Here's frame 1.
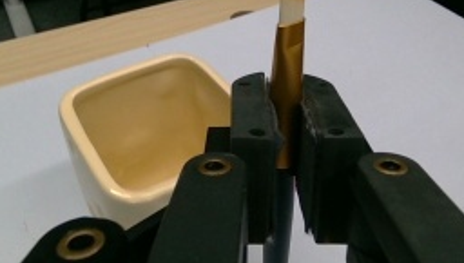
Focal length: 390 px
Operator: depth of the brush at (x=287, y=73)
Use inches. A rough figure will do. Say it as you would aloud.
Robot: Four inches.
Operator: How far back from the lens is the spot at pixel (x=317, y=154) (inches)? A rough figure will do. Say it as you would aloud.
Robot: Three inches.
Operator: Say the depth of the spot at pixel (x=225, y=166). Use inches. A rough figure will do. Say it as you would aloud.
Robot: Three inches.
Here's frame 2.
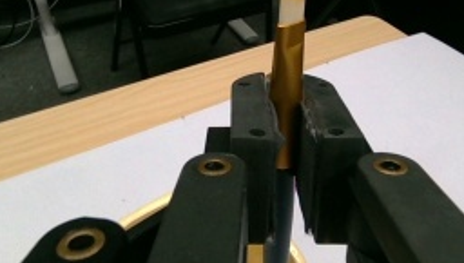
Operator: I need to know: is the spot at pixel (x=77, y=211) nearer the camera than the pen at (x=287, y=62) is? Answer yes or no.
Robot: No.
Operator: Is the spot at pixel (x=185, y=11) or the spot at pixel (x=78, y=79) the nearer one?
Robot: The spot at pixel (x=185, y=11).
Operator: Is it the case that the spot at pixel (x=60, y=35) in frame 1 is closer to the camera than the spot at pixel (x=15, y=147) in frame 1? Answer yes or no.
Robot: No.
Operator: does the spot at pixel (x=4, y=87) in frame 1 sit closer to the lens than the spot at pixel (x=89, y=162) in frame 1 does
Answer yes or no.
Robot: No.
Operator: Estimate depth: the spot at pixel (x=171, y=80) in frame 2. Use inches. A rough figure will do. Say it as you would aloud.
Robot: Twenty inches.
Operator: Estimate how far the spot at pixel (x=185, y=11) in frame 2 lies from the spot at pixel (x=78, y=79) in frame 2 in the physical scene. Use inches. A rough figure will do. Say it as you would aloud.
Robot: Twenty-five inches.
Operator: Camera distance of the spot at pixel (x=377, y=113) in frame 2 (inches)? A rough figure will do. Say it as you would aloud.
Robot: Seventeen inches.
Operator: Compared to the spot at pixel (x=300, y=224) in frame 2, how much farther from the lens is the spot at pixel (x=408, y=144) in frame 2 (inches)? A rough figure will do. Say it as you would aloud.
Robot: Three inches.
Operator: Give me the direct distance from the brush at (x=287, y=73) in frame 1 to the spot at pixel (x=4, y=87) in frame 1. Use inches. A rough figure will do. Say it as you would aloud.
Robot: Fourteen inches.
